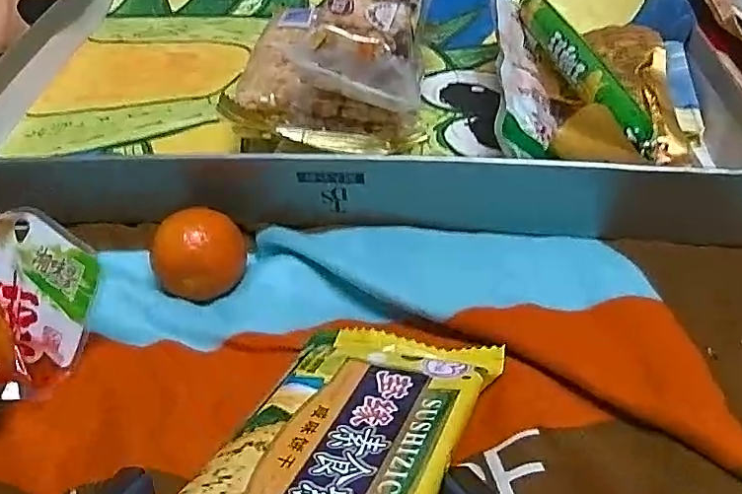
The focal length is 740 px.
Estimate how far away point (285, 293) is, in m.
0.245
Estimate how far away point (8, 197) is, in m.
0.287
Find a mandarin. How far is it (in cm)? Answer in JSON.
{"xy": [196, 251], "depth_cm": 24.6}
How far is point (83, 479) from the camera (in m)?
0.176
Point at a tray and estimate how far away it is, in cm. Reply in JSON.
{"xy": [460, 193], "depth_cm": 24.7}
